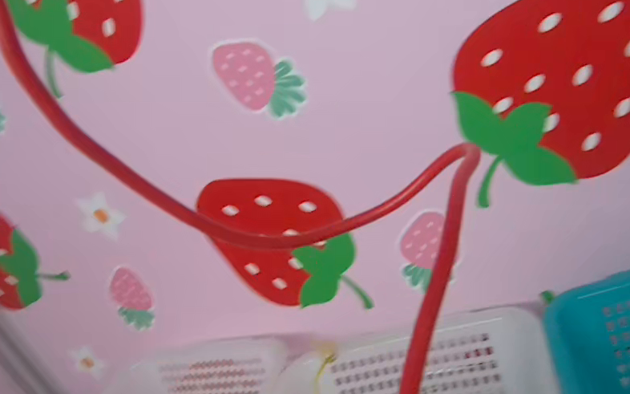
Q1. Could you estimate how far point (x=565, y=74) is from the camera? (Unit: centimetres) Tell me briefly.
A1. The camera is separated from point (x=565, y=74) by 43.6 cm.

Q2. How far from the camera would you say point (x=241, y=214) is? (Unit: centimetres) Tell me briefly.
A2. The distance from the camera to point (x=241, y=214) is 60.8 cm.

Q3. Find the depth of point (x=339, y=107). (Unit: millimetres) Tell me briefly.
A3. Point (x=339, y=107) is at a depth of 512 mm.

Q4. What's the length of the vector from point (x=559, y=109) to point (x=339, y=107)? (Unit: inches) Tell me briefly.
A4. From point (x=559, y=109) to point (x=339, y=107) it is 7.7 in.

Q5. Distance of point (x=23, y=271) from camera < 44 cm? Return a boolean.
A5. false

